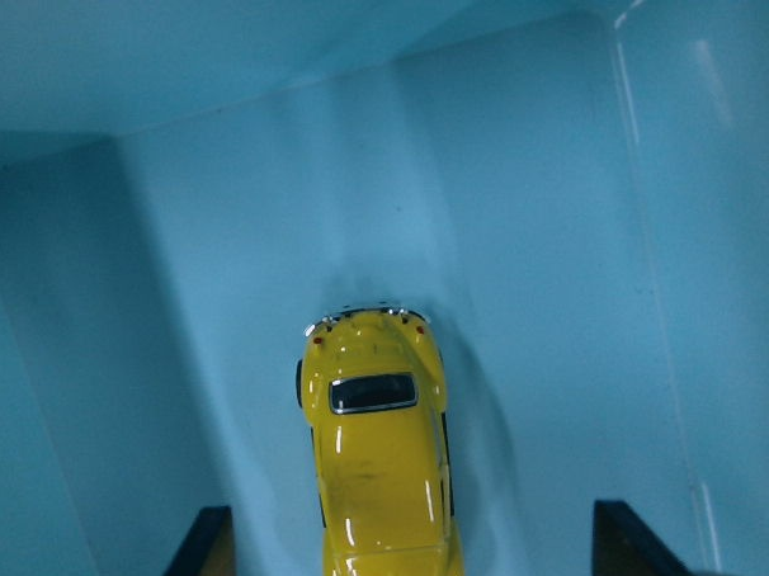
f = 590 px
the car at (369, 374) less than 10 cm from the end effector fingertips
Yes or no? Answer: yes
